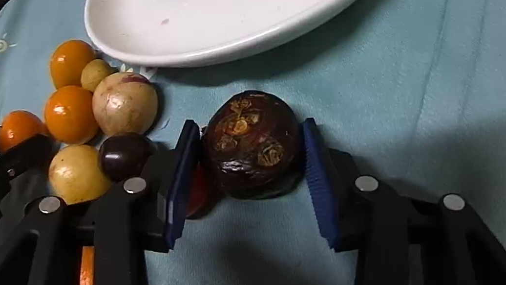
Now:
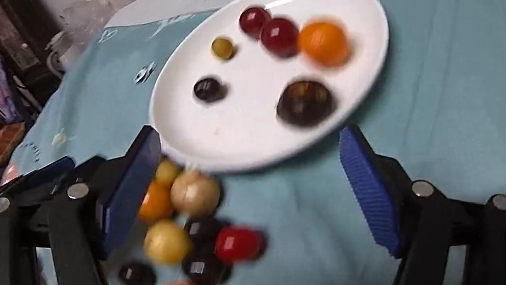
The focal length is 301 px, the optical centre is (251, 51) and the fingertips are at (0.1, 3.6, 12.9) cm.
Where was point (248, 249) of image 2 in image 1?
[193, 195]
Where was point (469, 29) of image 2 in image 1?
out of view
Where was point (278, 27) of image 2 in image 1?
out of view
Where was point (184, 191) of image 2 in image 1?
[106, 99]
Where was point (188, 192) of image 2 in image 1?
[110, 101]
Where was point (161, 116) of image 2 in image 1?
[100, 8]
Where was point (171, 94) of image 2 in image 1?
out of view
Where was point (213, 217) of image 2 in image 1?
[144, 138]
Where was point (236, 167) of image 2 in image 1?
[183, 63]
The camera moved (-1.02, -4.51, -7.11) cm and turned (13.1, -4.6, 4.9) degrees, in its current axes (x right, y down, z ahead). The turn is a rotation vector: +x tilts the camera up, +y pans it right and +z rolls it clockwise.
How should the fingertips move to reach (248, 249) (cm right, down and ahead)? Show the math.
In image 1: (193, 195)
Lens distortion: too large to triangulate
Depth ≈ 16.7 cm
Right of the camera ≈ -0.2 cm
Down from the camera ≈ 12.9 cm
Offset = (right, down, depth) - fingertips = (-0.2, 12.9, 16.7) - (0.1, 3.6, 12.9) = (-0.3, 9.3, 3.8) cm
Would the fingertips close on that exact spot? no
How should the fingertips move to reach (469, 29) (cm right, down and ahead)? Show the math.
In image 1: out of view, so can't triangulate
Depth ≈ 19.7 cm
Right of the camera ≈ 17.6 cm
Down from the camera ≈ -1.8 cm
Offset = (right, down, depth) - fingertips = (17.6, -1.8, 19.7) - (0.1, 3.6, 12.9) = (17.5, -5.4, 6.8) cm
Would the fingertips close on that exact spot? no
